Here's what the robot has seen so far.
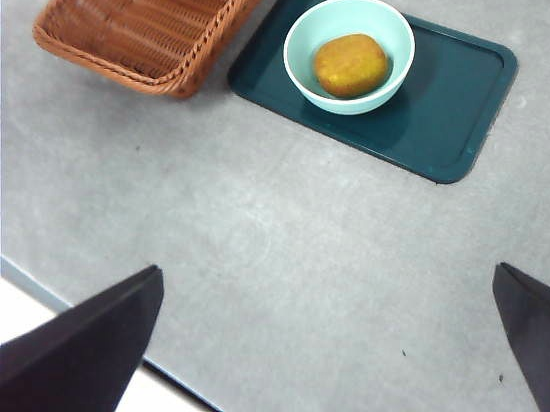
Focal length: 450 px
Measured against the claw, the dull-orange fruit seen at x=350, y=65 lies right.
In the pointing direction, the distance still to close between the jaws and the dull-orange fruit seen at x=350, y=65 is 320 millimetres.
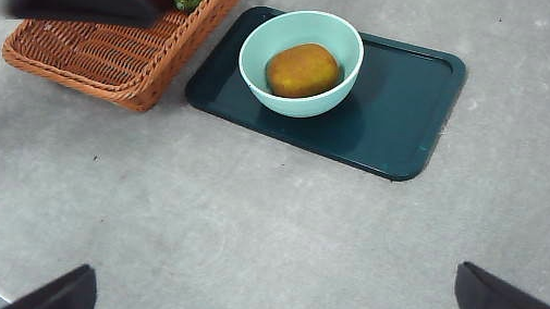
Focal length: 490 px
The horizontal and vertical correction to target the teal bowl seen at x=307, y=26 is 33 millimetres right and 19 millimetres up.
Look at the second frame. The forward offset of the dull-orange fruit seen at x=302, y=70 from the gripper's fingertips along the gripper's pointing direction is 369 millimetres.
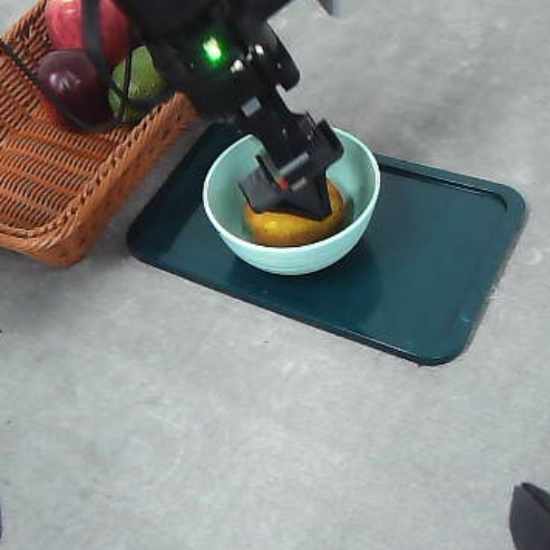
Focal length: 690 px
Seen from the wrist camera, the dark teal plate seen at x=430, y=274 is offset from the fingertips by 122 millimetres right.
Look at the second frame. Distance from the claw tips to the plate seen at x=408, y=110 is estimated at 397 millimetres.
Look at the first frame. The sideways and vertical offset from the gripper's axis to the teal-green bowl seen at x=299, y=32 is 28 millimetres left and 39 millimetres up.
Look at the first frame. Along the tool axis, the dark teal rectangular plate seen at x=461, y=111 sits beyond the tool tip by 326 millimetres.
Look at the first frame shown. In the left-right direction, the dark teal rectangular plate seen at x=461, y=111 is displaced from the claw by 129 millimetres right.
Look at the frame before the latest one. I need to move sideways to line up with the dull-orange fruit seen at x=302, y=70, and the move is 26 millimetres right.
